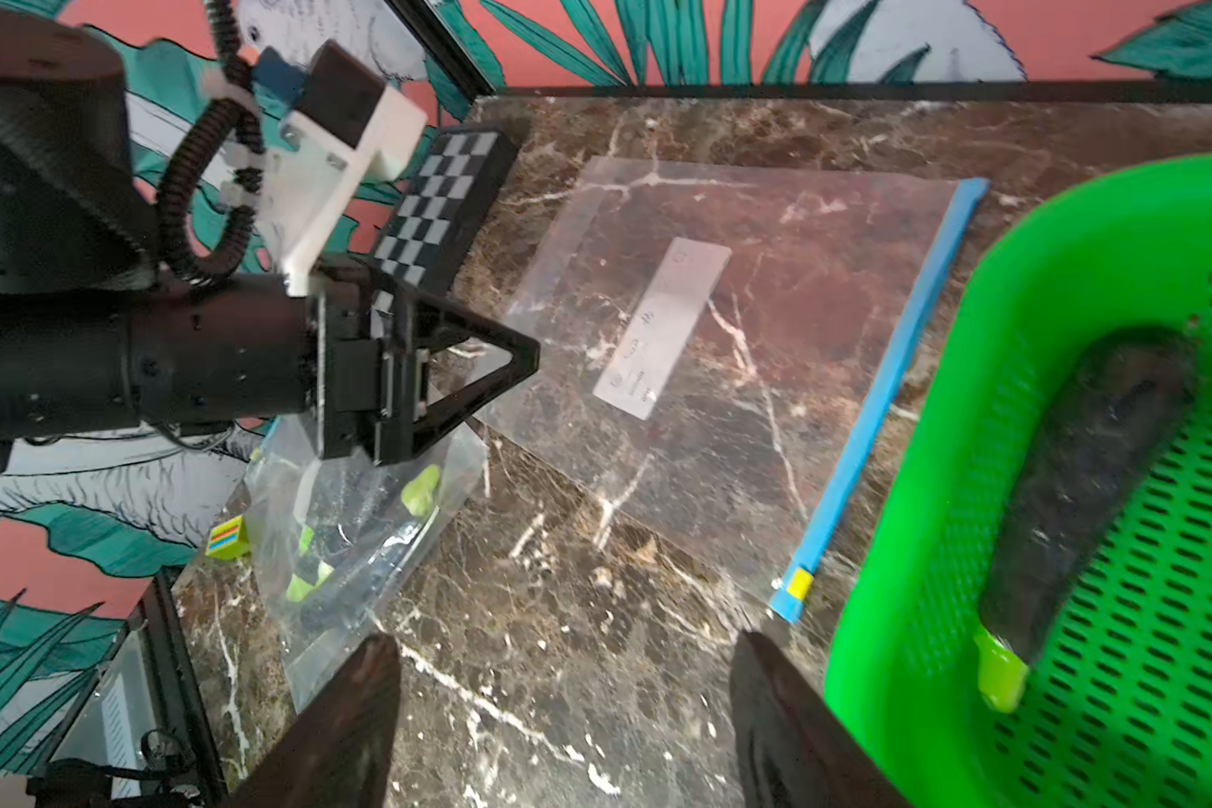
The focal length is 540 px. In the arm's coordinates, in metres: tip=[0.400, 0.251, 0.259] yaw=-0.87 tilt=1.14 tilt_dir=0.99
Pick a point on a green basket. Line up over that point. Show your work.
Green basket: pixel (1178, 705)
Spot straight below the gripper: (819, 713)
Error right in the picture ≈ 0.131 m
Error up in the picture ≈ 0.002 m
Picture right, in the arm's axes = (cos(yaw), sin(yaw)) = (cos(-0.87), sin(-0.87)) = (0.645, -0.764)
Picture up, in the arm's axes = (-sin(yaw), cos(yaw)) = (0.764, 0.645)
Move = error right * picture right + error up * picture up = 0.131 * (0.645, -0.764) + 0.002 * (0.764, 0.645) = (0.086, -0.099) m
New position = tip + move = (0.400, 0.251) + (0.086, -0.099) = (0.486, 0.152) m
Length of the move = sqrt(0.086^2 + (-0.099)^2) = 0.131 m
Lined up before moving (within 0.02 m)? 0.131 >= 0.02, so no
